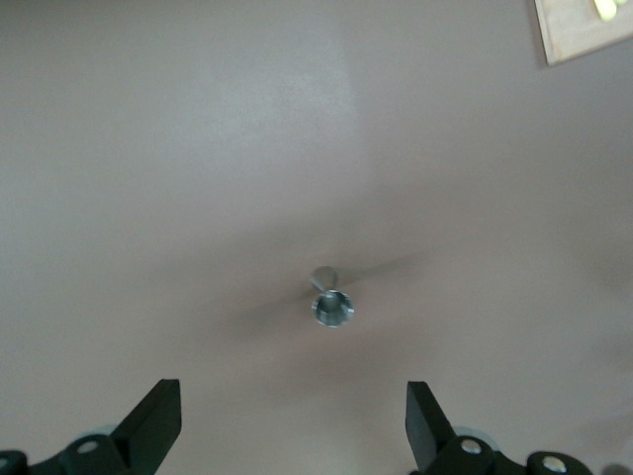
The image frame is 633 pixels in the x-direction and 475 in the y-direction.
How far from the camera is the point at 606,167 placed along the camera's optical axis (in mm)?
584

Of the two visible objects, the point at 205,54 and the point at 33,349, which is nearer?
the point at 205,54

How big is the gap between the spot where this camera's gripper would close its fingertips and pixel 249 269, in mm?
412

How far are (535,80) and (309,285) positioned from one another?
1.448ft

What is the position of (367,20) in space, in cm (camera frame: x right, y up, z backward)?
(6.3, 29.3, -50.3)

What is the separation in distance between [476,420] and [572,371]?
188mm

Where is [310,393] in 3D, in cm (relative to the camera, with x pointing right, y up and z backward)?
(-1.6, -24.7, -62.2)

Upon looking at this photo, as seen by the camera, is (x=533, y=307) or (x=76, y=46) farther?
(x=533, y=307)

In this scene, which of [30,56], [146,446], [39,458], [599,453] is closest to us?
[146,446]

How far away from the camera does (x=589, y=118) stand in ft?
1.850

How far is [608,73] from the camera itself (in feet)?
1.809

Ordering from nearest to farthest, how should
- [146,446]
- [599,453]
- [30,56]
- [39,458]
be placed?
[146,446] → [30,56] → [39,458] → [599,453]

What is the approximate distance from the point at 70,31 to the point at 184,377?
0.498 metres

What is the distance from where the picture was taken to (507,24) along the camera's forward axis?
52.2 cm

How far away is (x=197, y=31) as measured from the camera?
48.7 centimetres

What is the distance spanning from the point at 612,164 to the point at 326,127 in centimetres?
44.6

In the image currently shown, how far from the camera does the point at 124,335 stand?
1.866 ft

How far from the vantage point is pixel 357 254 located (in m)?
0.577

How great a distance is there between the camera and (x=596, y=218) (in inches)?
23.71

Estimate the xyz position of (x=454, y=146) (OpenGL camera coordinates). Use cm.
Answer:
(19.5, 13.7, -55.4)

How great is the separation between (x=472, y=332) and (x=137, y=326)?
0.525 m

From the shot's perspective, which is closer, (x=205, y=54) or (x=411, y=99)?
(x=205, y=54)

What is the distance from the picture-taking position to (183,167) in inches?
20.59

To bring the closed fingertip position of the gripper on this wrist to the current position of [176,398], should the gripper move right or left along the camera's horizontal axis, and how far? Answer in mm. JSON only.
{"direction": "left", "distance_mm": 50}

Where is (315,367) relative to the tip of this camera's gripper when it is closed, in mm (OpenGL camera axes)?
(2, -139, -448)

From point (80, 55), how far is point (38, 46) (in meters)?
0.049

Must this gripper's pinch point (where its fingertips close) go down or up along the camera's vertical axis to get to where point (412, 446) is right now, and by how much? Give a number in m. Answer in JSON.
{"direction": "down", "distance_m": 0.021}
